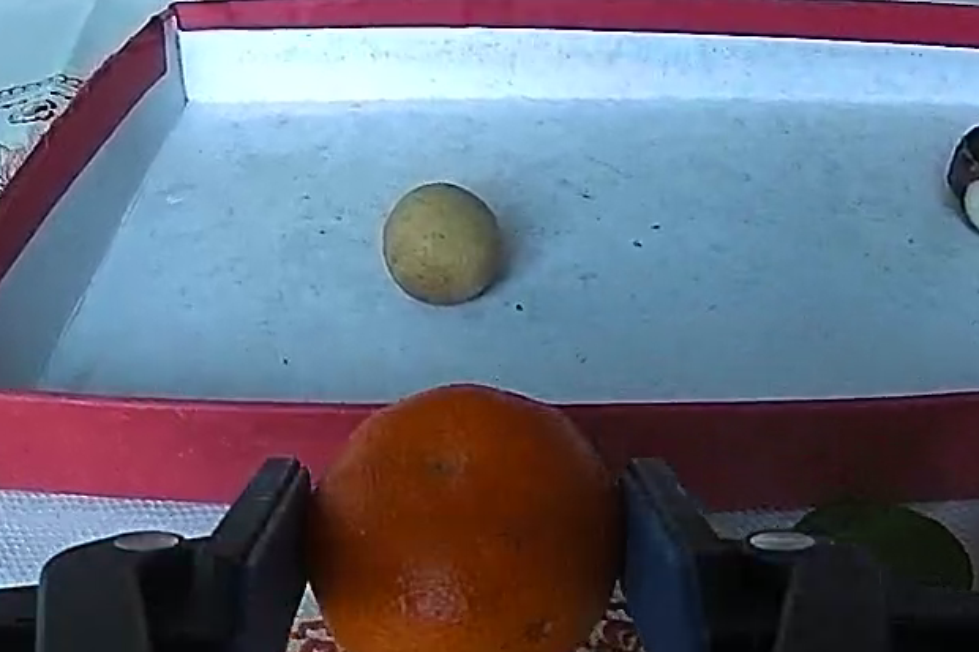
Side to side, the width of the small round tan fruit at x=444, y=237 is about 3 centimeters.
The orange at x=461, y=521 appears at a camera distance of 13 centimeters.
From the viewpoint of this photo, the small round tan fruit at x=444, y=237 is 27 centimeters away.
